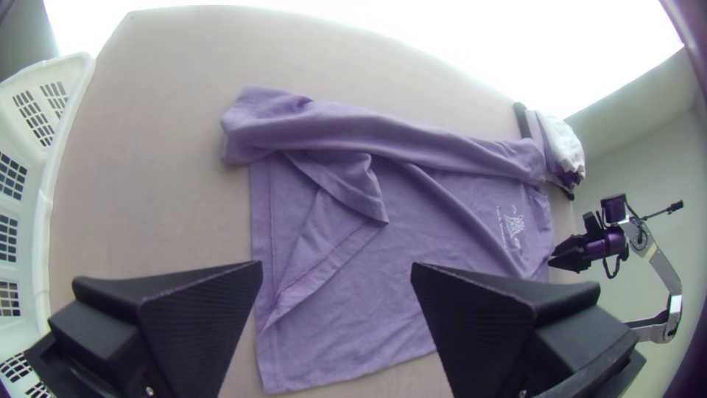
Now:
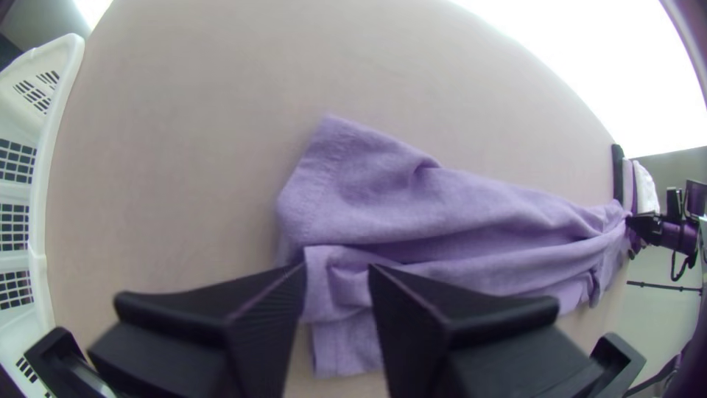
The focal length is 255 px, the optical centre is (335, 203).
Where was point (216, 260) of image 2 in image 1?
[193, 170]
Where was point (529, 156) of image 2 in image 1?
[404, 106]
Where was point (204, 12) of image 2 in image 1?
[182, 43]
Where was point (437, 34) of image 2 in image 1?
[325, 44]
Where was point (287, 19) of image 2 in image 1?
[231, 45]
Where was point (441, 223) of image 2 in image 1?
[322, 123]
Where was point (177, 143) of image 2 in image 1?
[170, 110]
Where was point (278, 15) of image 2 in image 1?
[226, 44]
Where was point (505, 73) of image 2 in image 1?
[379, 60]
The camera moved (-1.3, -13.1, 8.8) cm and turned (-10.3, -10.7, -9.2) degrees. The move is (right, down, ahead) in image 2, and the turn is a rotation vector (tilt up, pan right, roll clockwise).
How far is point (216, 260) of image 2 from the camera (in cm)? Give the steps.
Match in image 1: (193, 170)
Lens distortion: too large to triangulate
Estimated depth ≈ 14.8 cm
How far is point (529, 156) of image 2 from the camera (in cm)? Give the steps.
Match in image 1: (404, 106)
Lens distortion: too large to triangulate
Estimated depth ≈ 20.7 cm
